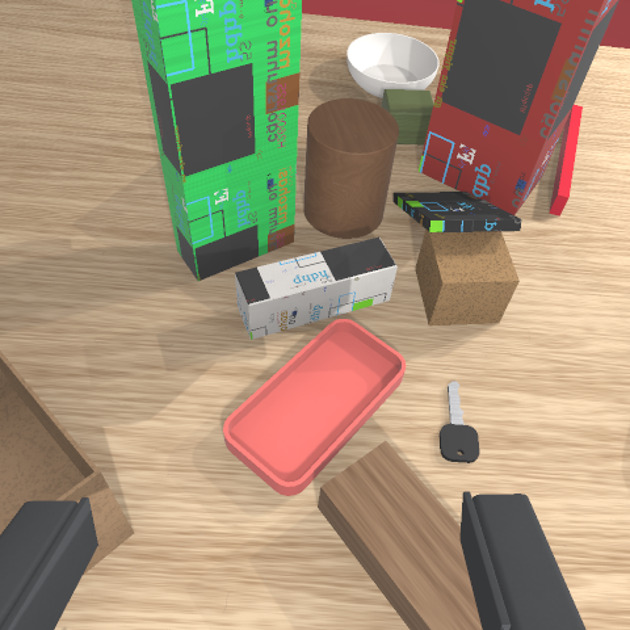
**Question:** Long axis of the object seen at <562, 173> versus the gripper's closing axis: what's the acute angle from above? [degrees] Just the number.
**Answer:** 71

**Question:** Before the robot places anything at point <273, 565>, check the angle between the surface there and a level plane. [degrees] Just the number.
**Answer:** 0

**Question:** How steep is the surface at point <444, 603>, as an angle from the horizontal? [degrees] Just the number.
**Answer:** 0

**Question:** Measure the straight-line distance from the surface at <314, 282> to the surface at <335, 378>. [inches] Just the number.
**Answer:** 2.5

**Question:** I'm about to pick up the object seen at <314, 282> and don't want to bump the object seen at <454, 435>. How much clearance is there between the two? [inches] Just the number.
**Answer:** 3.0

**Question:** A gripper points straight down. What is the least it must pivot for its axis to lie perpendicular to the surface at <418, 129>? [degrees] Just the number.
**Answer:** 90

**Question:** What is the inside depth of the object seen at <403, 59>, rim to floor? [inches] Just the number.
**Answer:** 1.0

